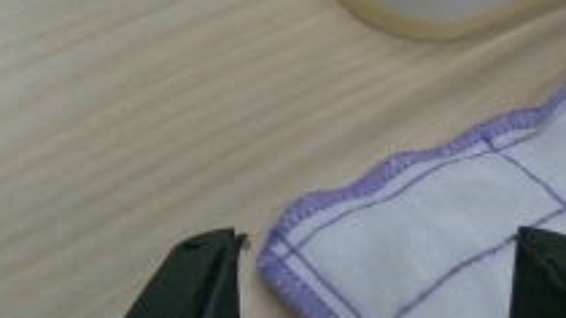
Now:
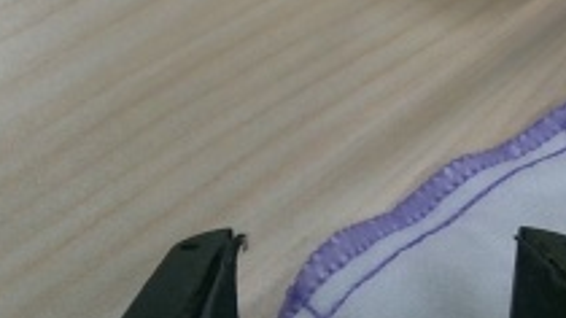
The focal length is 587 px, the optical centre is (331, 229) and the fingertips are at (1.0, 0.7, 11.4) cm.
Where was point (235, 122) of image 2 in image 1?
[238, 118]
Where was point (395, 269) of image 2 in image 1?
[351, 222]
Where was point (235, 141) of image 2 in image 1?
[237, 130]
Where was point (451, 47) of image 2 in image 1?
[405, 78]
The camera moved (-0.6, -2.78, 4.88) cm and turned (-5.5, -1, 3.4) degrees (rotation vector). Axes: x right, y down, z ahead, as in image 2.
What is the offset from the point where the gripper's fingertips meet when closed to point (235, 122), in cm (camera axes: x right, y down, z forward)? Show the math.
Match in image 1: (238, 118)
Lens distortion: small
Corrected for the turn = (238, 118) rotated by (5.5, 1, -3.4) degrees = (238, 64)
Parallax in y = 64 − 122 = -58 px
Pixels from centre = 64 − 229 = -165 px
Depth = (focal length × move down − pixels from centre × move ahead) / parallax = (587 × (-2.78) − (-165) × 4.88) / (-58) = (-1631.86 − (-805.2)) / (-58) = -826.66 / (-58) = 14.3 cm
Right of the camera = (x − centre x) × depth / focal length = (235 − 331) × 14.3 / 587 = -2.3 cm
Down from the camera = (y − centre y) × depth / focal length = (122 − 229) × 14.3 / 587 = -2.6 cm
Offset = (right, down, depth) − fingertips = (-2.3, -2.6, 14.3) − (1.0, 0.7, 11.4) = (-3.3, -3.3, 2.9) cm
Would closing now pinch that exact spot? no
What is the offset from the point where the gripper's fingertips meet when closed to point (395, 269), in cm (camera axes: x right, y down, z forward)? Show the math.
Match in image 1: (351, 222)
Lens distortion: small
Corrected for the turn = (351, 222) rotated by (5.5, 1, -3.4) degrees = (359, 164)
Parallax in y = 164 − 269 = -105 px
Pixels from centre = 164 − 229 = -65 px
Depth = (focal length × move down − pixels from centre × move ahead) / parallax = (587 × (-2.78) − (-65) × 4.88) / (-105) = (-1631.86 − (-317.2)) / (-105) = -1314.66 / (-105) = 12.5 cm
Right of the camera = (x − centre x) × depth / focal length = (395 − 331) × 12.5 / 587 = 1.4 cm
Down from the camera = (y − centre y) × depth / focal length = (269 − 229) × 12.5 / 587 = 0.9 cm
Offset = (right, down, depth) − fingertips = (1.4, 0.9, 12.5) − (1.0, 0.7, 11.4) = (0.4, 0.2, 1.1) cm
Would closing now pinch that exact spot? maybe
